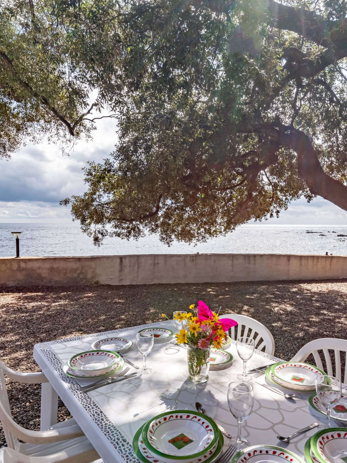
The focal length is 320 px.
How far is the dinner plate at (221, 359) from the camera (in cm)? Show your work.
Edges: (209, 358), (233, 358)
Physical size across the view ≈ 13.8 cm
Size in the image = 233 - 209 = 24 px
Depth = focal length × physical size / size in the image = 320 × 13.8 / 24 = 184.0 cm
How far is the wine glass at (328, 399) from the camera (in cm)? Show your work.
Edges: (328, 375), (328, 427)
Physical size across the view ≈ 20.7 cm
Size in the image = 427 - 375 = 52 px
Depth = focal length × physical size / size in the image = 320 × 20.7 / 52 = 127.4 cm
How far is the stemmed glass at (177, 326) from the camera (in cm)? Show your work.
Edges: (179, 311), (172, 354)
Physical size across the view ≈ 28.6 cm
Size in the image = √((179 - 172)² + (354 - 311)²) = 44 px
Depth = focal length × physical size / size in the image = 320 × 28.6 / 44 = 208.0 cm
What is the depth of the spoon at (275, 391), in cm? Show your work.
Edges: (254, 382), (294, 397)
Physical size across the view ≈ 19.8 cm
Size in the image = √((294 - 254)² + (397 - 382)²) = 43 px
Depth = focal length × physical size / size in the image = 320 × 19.8 / 43 = 147.3 cm
